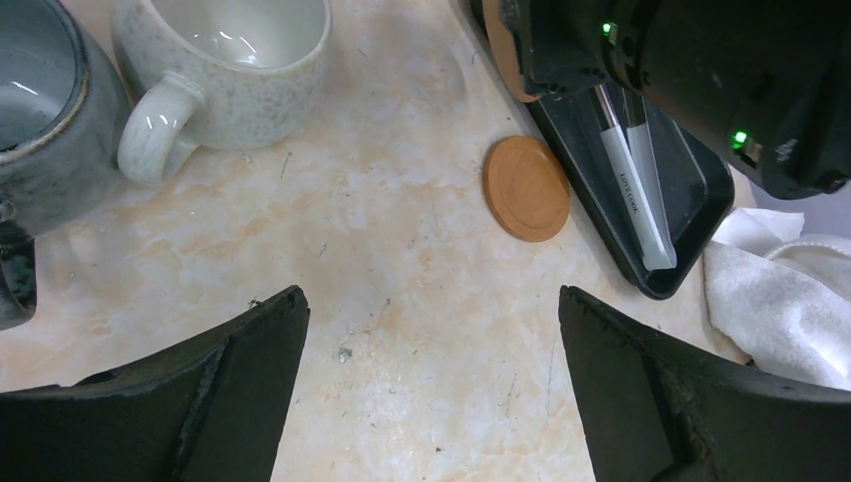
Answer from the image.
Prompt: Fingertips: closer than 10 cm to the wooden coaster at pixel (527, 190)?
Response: nope

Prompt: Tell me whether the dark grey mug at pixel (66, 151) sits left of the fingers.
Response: yep

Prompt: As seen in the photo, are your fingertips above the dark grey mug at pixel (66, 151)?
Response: nope

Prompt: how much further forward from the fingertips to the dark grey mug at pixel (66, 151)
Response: approximately 36 mm

